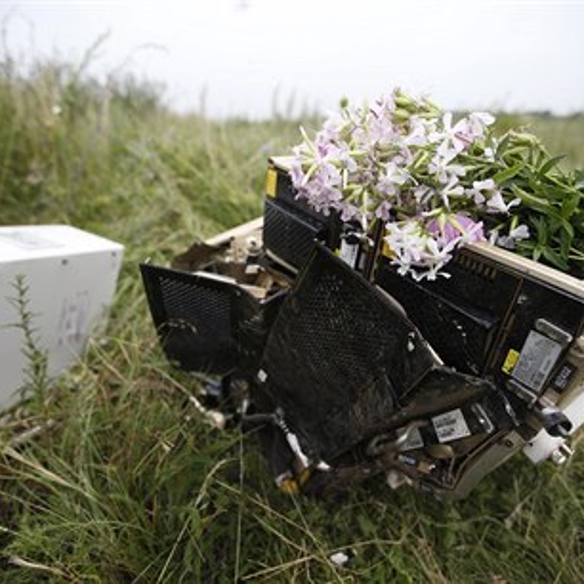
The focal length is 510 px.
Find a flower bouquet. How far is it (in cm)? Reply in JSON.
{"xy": [474, 189], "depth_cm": 49.1}
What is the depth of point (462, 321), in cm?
54.2
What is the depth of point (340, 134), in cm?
53.0
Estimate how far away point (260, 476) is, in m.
0.76
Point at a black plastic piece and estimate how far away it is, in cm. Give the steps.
Location: (340, 357)
Opposite edges: (336, 455), (340, 260)
Size in the image = sqrt((340 - 336)**2 + (455 - 260)**2) = 195 px
True size ~ 23.0 cm
Depth = focal length * true size / size in the image = 510 * 23.0 / 195 = 60.2 cm
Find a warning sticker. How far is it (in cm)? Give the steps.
Location: (537, 359)
Opposite edges: (525, 384), (546, 336)
Size in the image = sqrt((546 - 525)**2 + (384 - 336)**2) = 52 px
True size ~ 5.1 cm
Depth = focal length * true size / size in the image = 510 * 5.1 / 52 = 50.0 cm
